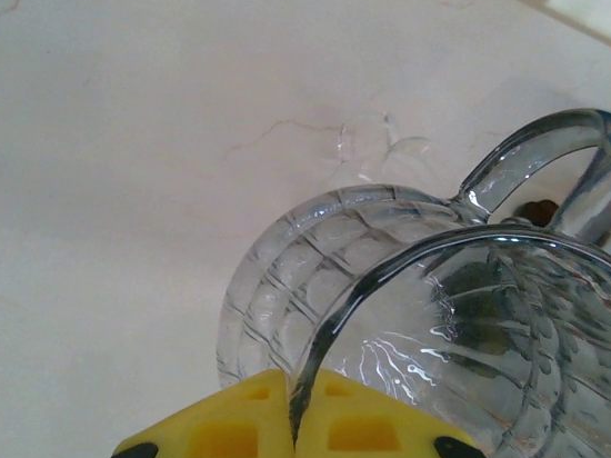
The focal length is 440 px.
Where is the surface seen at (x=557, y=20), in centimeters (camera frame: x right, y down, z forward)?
(35.5, -29.4, 62.6)

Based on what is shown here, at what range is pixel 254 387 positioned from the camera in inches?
3.20

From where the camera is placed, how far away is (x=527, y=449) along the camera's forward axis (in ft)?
0.45

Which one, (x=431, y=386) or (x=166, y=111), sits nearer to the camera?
(x=431, y=386)

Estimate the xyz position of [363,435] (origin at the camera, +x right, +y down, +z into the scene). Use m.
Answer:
(0.010, 0.034, 0.072)

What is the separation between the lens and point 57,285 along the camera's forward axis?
0.880 ft

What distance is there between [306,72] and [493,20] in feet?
1.01

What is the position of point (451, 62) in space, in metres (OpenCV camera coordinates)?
(0.165, -0.188, 0.499)

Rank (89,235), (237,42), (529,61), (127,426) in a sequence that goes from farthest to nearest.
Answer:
(529,61), (237,42), (89,235), (127,426)

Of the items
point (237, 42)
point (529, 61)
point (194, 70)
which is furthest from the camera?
point (529, 61)

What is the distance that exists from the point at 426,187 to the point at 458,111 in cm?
11.3

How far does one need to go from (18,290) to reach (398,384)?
23.6 centimetres

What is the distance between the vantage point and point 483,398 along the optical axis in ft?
0.47

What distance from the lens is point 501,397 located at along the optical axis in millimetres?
142

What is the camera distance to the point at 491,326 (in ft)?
0.47

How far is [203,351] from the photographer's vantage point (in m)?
0.29

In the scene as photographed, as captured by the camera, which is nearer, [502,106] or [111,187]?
[111,187]

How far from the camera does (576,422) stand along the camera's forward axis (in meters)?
0.13

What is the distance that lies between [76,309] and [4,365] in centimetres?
4.8

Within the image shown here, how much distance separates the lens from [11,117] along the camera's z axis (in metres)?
0.28

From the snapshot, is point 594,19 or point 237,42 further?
point 594,19

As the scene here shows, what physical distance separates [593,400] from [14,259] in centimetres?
29.8

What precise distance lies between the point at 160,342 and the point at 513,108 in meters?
0.47
